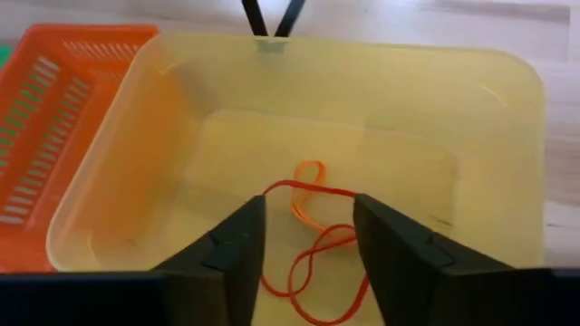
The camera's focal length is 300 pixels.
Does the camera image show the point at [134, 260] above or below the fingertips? The point at [134, 260] appears below the fingertips in the camera image.
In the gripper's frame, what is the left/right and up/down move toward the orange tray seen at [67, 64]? The sideways and vertical offset from the gripper's axis to the orange tray seen at [67, 64] is 17.8 cm to the left and 4.6 cm up.
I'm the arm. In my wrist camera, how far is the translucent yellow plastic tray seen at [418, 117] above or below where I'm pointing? In the eye-in-hand camera, the up/down gap between the gripper's aim and the translucent yellow plastic tray seen at [418, 117] is 2.2 cm up.
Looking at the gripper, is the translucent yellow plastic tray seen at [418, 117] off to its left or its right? Relative to the gripper, the translucent yellow plastic tray seen at [418, 117] is on the right.
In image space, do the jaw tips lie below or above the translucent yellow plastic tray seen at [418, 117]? In the image, the jaw tips are below the translucent yellow plastic tray seen at [418, 117].
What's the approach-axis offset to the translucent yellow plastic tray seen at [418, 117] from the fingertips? In the gripper's forward direction, the gap from the tips to the translucent yellow plastic tray seen at [418, 117] measures 5.9 cm.
